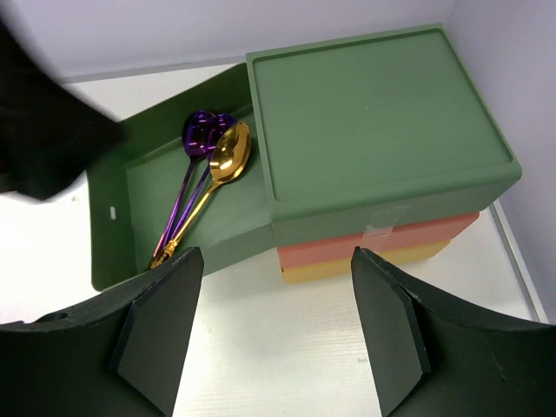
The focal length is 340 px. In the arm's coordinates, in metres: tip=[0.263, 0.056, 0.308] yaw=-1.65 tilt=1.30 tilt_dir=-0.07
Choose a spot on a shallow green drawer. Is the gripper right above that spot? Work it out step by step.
Shallow green drawer: at (147, 186)
Going straight down, the gripper lands at: (292, 329)
Error right in the image: about -0.160 m
Error up in the image: about 0.144 m
Image right, in the arm's axes = (cos(yaw), sin(yaw)) = (cos(-1.65), sin(-1.65)) = (-0.079, -0.997)
Image up, in the arm's axes = (-sin(yaw), cos(yaw)) = (0.997, -0.079)
Move = error right * image right + error up * image up = -0.160 * (-0.079, -0.997) + 0.144 * (0.997, -0.079) = (0.156, 0.148) m
Target = tip + move = (0.263, 0.056) + (0.156, 0.148) = (0.419, 0.204) m
Distance to move = sqrt(0.156^2 + 0.148^2) = 0.215 m
Lined up (within 0.02 m)? 0.215 >= 0.02, so no
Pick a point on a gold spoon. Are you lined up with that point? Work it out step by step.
Gold spoon: at (228, 156)
Going straight down, the gripper lands at: (292, 329)
Error right in the image: about -0.061 m
Error up in the image: about 0.156 m
Image right, in the arm's axes = (cos(yaw), sin(yaw)) = (cos(-1.65), sin(-1.65)) = (-0.079, -0.997)
Image up, in the arm's axes = (-sin(yaw), cos(yaw)) = (0.997, -0.079)
Move = error right * image right + error up * image up = -0.061 * (-0.079, -0.997) + 0.156 * (0.997, -0.079) = (0.160, 0.048) m
Target = tip + move = (0.263, 0.056) + (0.160, 0.048) = (0.423, 0.104) m
Distance to move = sqrt(0.160^2 + 0.048^2) = 0.167 m
Lined up (within 0.02 m)? 0.167 >= 0.02, so no
